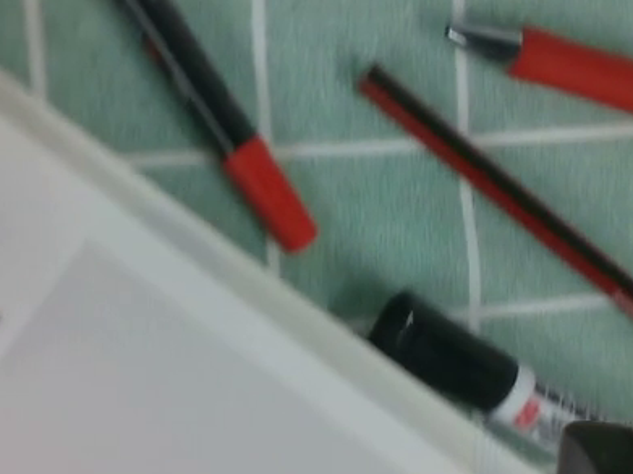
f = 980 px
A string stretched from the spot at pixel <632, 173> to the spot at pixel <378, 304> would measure 67 mm.
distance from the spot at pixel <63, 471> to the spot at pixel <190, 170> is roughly 65 mm
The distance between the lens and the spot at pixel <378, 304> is 212 mm.
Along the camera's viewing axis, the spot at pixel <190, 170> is 200 mm out.
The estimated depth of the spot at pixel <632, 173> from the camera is 228 mm.
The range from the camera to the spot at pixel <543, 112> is 223 mm.
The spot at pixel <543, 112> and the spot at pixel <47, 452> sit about 128 mm from each other.
